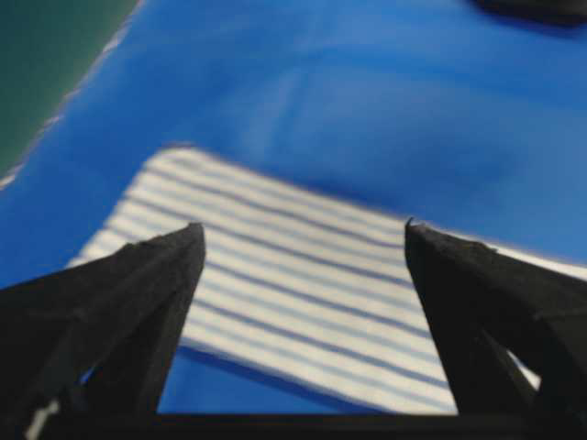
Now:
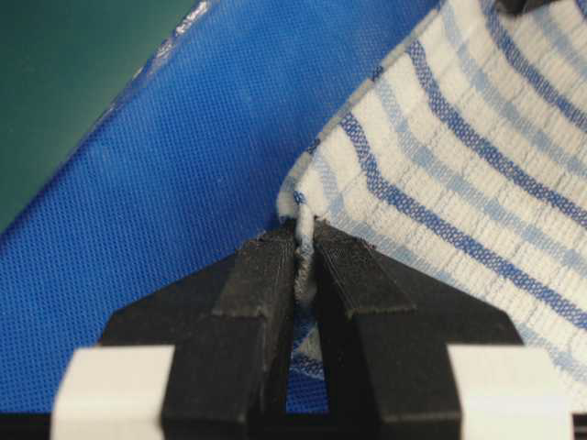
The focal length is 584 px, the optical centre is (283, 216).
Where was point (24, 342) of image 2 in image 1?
out of view
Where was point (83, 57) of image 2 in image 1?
out of view
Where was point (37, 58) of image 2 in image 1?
out of view
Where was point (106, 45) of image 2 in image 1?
out of view
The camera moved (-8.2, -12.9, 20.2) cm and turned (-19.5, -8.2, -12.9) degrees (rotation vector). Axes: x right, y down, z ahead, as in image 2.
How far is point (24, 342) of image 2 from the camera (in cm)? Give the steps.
In image 1: out of view, so can't triangulate
Depth ≈ 16.2 cm
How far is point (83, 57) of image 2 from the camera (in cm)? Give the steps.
In image 1: out of view, so can't triangulate
Depth ≈ 18.2 cm
